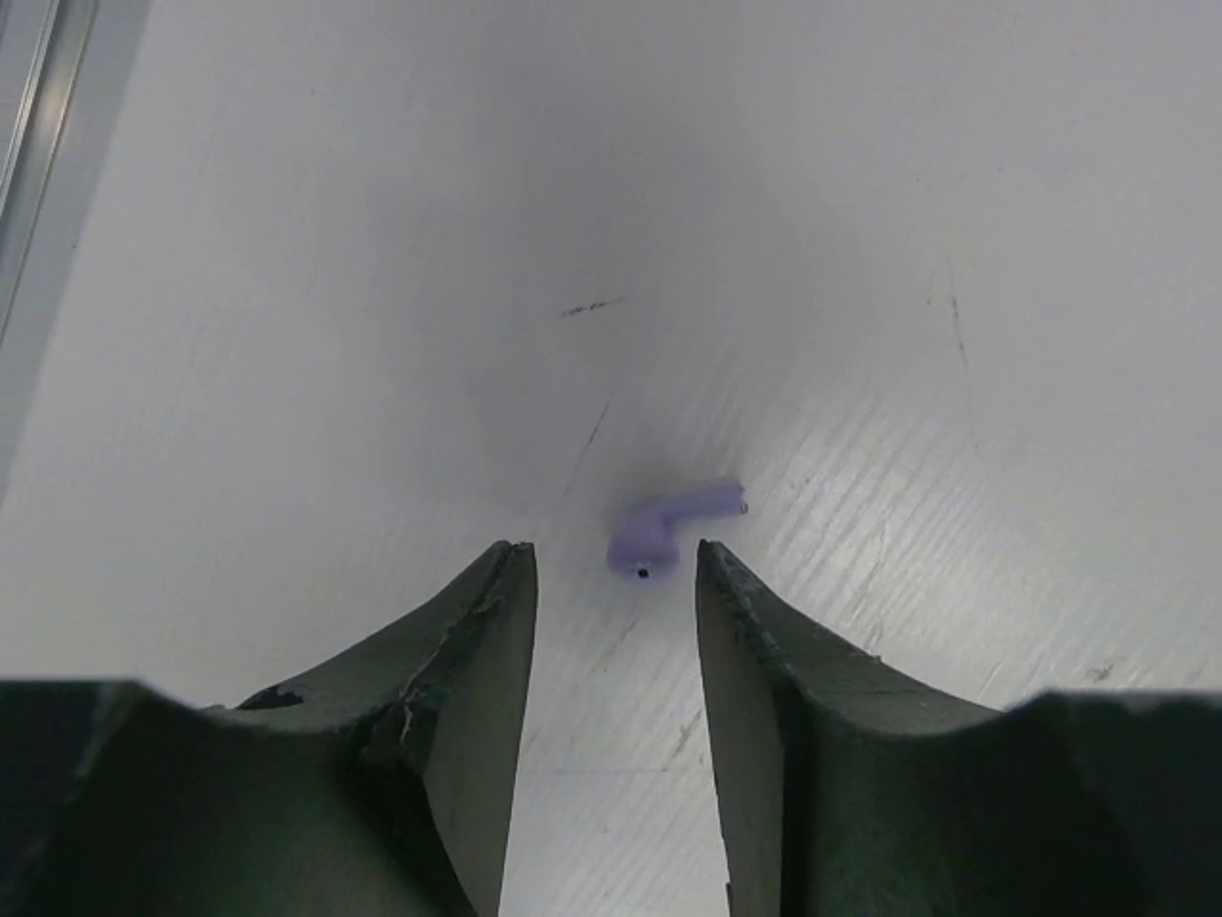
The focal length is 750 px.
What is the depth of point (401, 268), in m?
0.154
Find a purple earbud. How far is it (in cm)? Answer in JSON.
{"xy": [642, 553], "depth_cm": 16.4}
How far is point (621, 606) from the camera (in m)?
0.170
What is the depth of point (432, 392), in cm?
16.0
